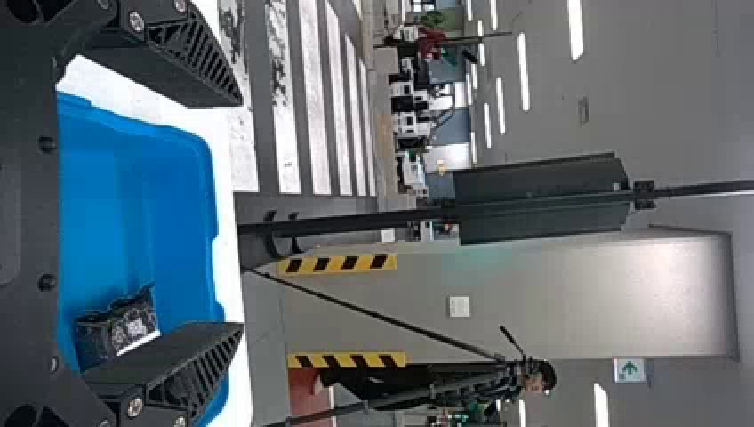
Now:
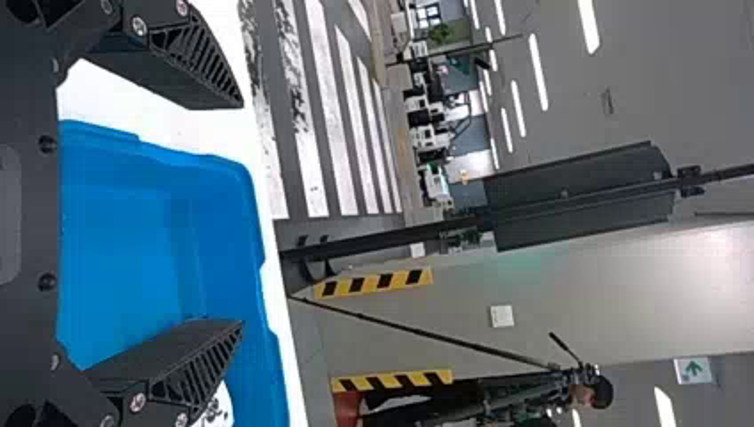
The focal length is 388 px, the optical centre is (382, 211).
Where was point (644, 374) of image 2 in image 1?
[585, 371]
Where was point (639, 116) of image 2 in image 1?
[611, 127]
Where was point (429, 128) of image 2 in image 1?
[411, 116]
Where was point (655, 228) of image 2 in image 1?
[608, 236]
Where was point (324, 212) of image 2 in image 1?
[296, 189]
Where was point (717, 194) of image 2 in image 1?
[667, 210]
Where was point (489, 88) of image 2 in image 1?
[475, 81]
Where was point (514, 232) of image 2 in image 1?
[479, 227]
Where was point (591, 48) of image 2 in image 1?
[575, 55]
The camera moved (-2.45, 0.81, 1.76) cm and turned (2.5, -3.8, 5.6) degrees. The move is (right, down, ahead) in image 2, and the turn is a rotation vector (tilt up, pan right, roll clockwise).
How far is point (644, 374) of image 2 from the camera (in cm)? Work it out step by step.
In image 1: (585, 371)
Lens distortion: small
With the camera's turn undone = (585, 371) rotated by (-2.5, 3.8, -5.6) degrees = (640, 375)
Shift in x = 640 - 644 = -4 px, too small to triangulate
Depth by eye ≈ 393.8 cm
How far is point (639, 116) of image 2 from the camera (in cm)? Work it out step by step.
In image 1: (611, 127)
Lens distortion: small
With the camera's turn undone = (611, 127) rotated by (-2.5, 3.8, -5.6) degrees = (636, 118)
Shift in x = 636 - 639 = -3 px, too small to triangulate
Depth by eye ≈ 345.1 cm
